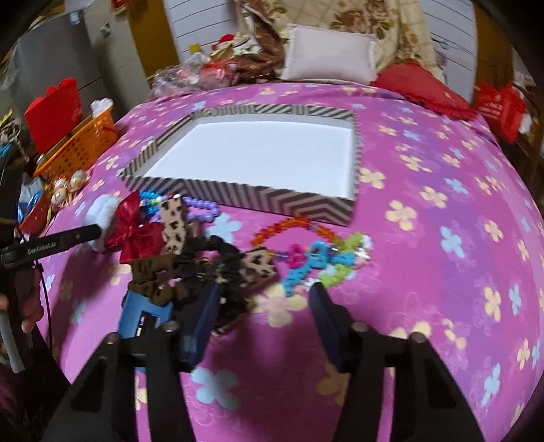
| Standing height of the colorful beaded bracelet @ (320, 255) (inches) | 0.7 |
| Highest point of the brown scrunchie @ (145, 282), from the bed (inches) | 1.4 |
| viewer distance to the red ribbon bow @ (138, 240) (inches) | 7.7 |
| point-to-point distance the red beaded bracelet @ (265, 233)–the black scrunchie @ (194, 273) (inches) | 3.0 |
